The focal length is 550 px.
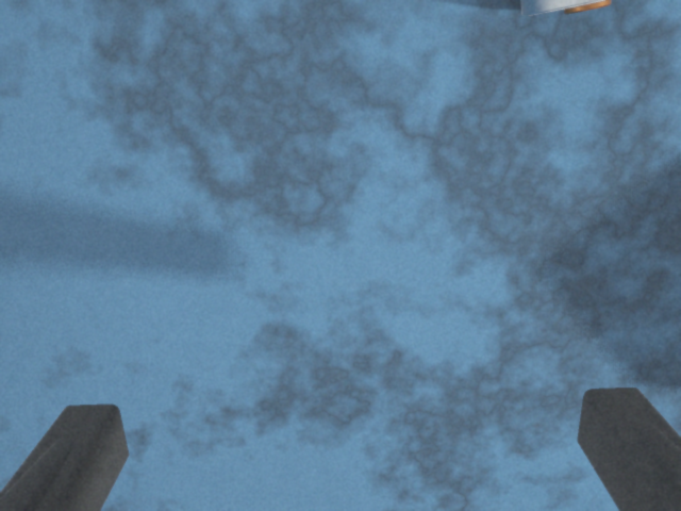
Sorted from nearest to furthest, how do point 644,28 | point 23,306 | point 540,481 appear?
1. point 644,28
2. point 23,306
3. point 540,481

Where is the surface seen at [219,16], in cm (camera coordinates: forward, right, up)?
(12.5, -2.8, 5.5)

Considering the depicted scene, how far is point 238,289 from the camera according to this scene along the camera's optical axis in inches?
5.87

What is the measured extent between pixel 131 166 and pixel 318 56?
5.4 centimetres

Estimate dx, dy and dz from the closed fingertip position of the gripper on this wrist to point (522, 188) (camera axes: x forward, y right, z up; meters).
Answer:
(0.041, 0.045, 0.048)

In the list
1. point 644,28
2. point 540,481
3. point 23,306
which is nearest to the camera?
point 644,28

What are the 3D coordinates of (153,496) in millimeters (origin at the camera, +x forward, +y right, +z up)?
(173, -59, -77)

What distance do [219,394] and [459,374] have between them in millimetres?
71

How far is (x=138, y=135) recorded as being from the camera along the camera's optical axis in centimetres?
13.4

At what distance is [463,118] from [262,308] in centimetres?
7.3

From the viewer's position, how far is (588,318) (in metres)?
0.155

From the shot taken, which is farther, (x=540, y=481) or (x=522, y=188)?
(x=540, y=481)

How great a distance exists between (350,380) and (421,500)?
0.052 meters

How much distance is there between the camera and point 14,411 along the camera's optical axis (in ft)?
0.527

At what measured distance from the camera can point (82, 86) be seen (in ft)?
0.425

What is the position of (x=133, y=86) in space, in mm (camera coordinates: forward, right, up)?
(130, -49, 40)

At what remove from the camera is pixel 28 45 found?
12.6 centimetres

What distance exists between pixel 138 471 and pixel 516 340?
4.80 inches

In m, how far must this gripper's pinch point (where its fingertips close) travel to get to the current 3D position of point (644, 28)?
0.113

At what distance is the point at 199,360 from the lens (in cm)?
15.6

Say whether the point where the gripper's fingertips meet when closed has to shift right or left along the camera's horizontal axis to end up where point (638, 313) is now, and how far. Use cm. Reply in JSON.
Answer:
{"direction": "right", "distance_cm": 8.3}

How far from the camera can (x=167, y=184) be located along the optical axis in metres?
0.138

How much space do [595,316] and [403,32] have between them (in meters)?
0.095

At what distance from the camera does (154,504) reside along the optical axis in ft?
0.572

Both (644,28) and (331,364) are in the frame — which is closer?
(644,28)

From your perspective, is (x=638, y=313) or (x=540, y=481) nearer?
(x=638, y=313)

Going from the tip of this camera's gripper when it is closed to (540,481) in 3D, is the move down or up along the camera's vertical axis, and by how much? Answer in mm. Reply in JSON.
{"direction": "down", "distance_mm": 42}
